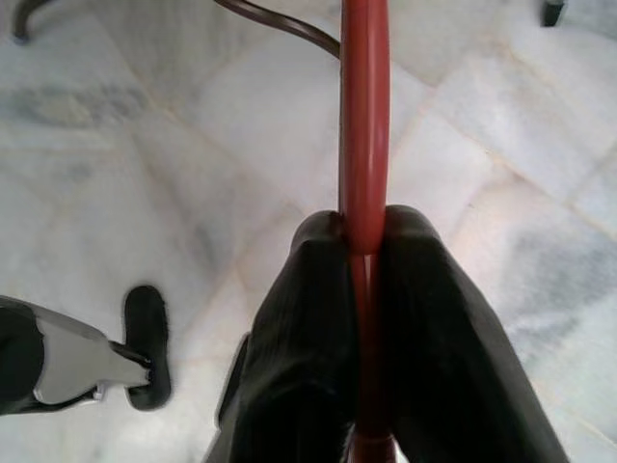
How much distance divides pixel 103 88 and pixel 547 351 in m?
0.849

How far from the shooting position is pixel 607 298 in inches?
22.99

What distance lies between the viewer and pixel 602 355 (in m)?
0.577

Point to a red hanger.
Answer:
(365,125)

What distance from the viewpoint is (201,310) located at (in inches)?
24.92

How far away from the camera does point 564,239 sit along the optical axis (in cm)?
59.8

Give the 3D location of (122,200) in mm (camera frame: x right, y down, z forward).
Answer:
(-315, -45, 660)

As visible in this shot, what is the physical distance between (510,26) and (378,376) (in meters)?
0.739

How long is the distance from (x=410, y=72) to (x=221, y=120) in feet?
1.063

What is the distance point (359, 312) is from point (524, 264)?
62.4 cm

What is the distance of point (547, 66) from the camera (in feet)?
2.043

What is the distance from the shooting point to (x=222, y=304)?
63.1 centimetres

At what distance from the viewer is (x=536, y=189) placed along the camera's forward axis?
0.608 meters

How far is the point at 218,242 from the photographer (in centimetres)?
64.0

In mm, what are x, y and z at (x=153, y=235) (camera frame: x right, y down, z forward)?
(-258, 15, 650)
